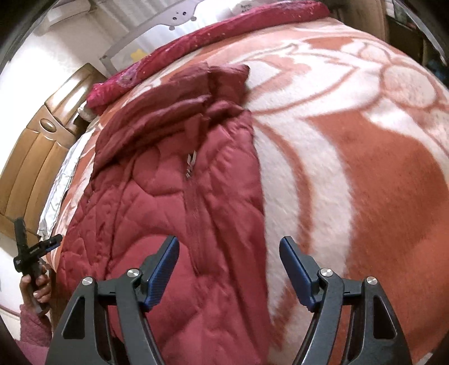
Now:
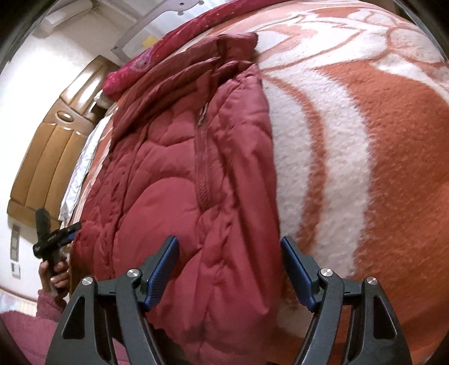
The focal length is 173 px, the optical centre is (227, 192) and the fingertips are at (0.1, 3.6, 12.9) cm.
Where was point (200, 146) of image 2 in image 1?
[190, 203]
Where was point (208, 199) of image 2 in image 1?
[203, 266]
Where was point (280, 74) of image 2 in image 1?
[271, 121]
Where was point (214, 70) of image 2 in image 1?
[204, 112]
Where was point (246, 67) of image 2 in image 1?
[237, 113]
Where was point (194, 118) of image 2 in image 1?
[182, 167]
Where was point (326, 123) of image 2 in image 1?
[314, 190]
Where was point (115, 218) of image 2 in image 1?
[104, 261]
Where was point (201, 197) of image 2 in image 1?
[195, 263]
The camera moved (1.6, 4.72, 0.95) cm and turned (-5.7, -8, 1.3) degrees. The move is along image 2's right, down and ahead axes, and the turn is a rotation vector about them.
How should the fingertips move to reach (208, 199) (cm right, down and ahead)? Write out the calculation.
Same point in image 1: (203, 266)
Lens distortion: too large to triangulate
Estimated depth: about 14.4 cm
Right of the camera = (x - centre x) * depth / focal length = (208 - 227) * 14.4 / 173 = -1.6 cm
Down from the camera = (y - centre y) * depth / focal length = (199 - 192) * 14.4 / 173 = 0.6 cm
Offset = (right, down, depth) - fingertips = (-1.6, 0.6, 14.4) - (0.1, 3.6, 12.9) = (-1.7, -3.0, 1.5) cm
Between the fingers? no
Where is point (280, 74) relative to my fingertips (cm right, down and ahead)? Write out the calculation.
Same point in image 1: (271, 121)
Lens distortion: too large to triangulate
Estimated depth: about 21.4 cm
Right of the camera: about 8.1 cm
Down from the camera: about -18.2 cm
Offset = (right, down, depth) - fingertips = (8.1, -18.2, 21.4) - (0.1, 3.6, 12.9) = (8.0, -21.8, 8.5) cm
Between the fingers? no
